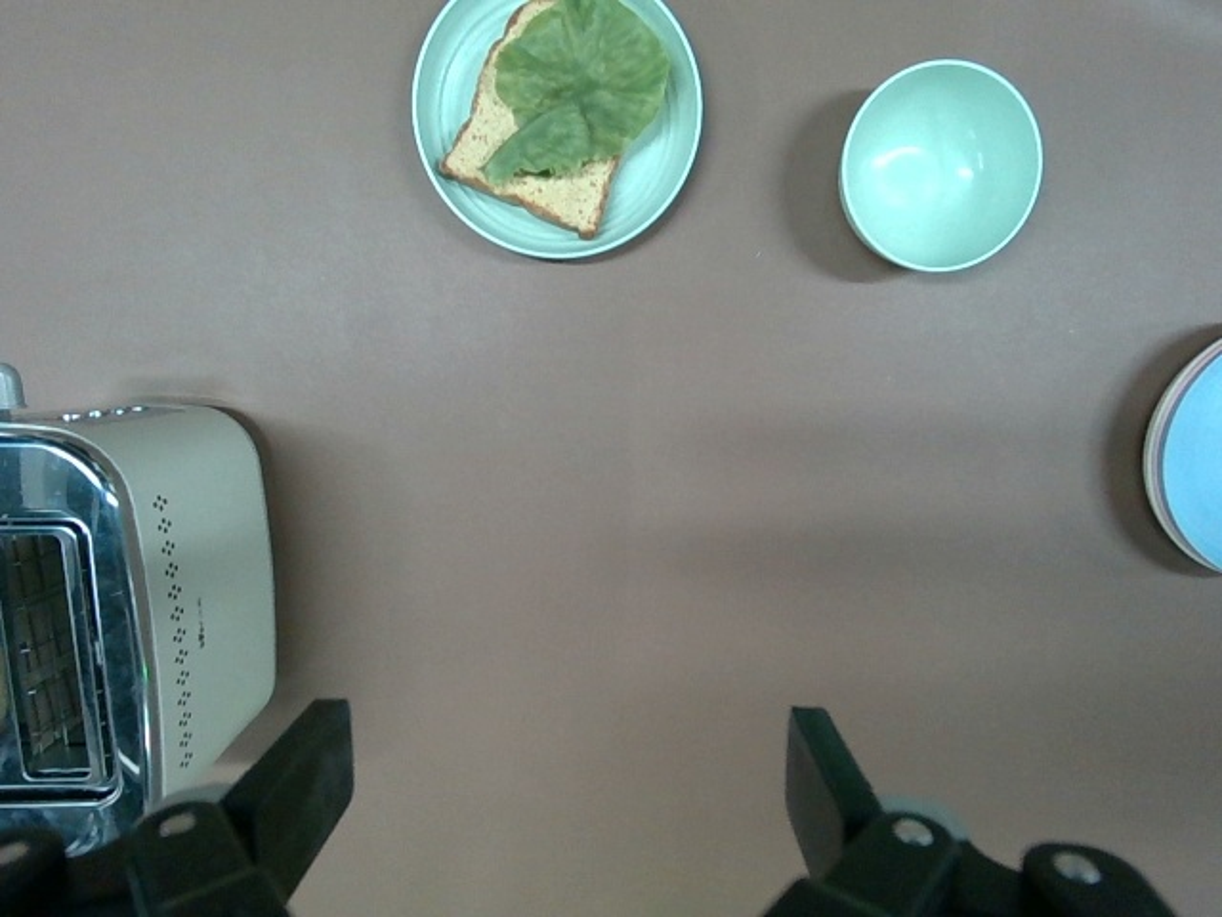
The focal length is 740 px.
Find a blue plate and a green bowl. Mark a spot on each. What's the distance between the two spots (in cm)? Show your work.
Blue plate: at (655, 167), depth ≈ 52.0 cm
Green bowl: at (944, 153), depth ≈ 52.3 cm
Offset across the image ≈ 20.6 cm
Depth offset = 52.3 − 52.0 = 0.3 cm
Total distance = √(offset across the image² + depth offset²) = √(20.6² + 0.3²) = 20.6 cm
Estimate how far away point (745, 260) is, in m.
0.54
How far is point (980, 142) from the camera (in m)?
0.51
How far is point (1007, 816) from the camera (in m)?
0.61
